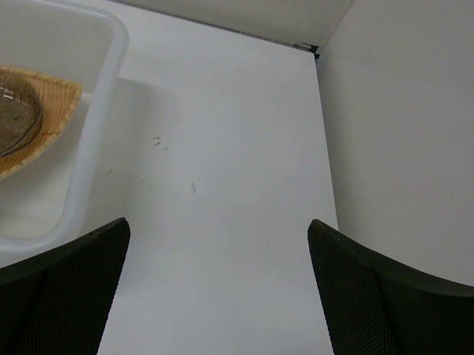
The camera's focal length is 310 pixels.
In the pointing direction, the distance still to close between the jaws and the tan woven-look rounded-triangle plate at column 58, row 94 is 27.2 cm.
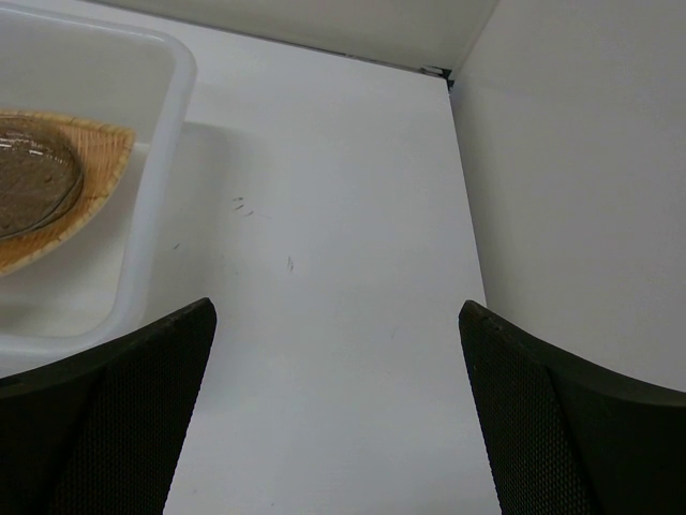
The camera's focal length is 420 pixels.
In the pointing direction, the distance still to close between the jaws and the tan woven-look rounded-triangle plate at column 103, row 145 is 26.8 cm.
